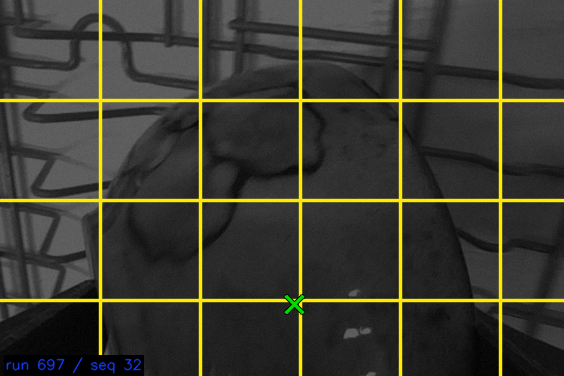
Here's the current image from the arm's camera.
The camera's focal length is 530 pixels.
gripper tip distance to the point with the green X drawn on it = 5.3 cm.
